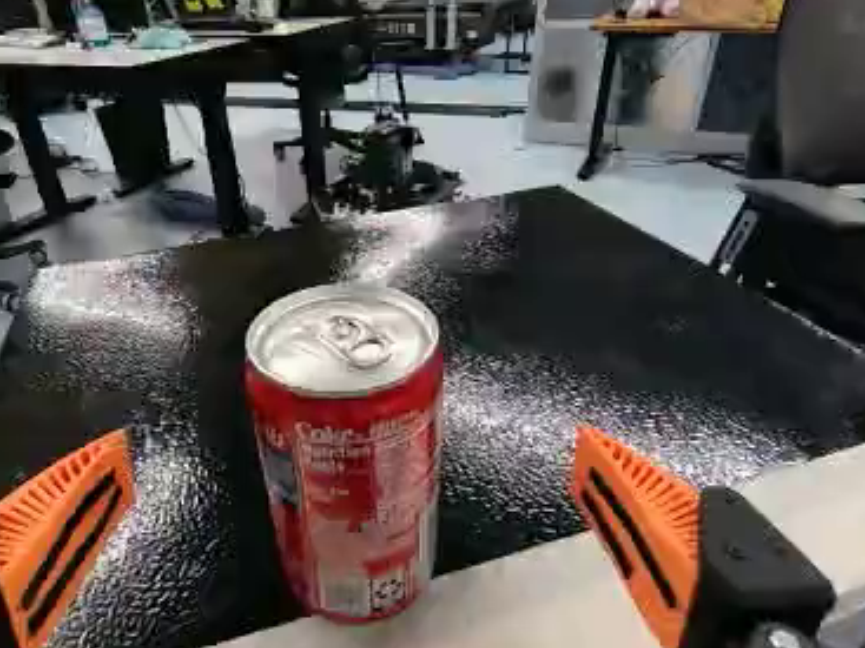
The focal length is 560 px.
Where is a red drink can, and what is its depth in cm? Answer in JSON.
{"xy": [350, 451], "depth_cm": 14.8}
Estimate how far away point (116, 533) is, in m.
0.223
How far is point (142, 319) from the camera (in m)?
0.363
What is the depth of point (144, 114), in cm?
298.7
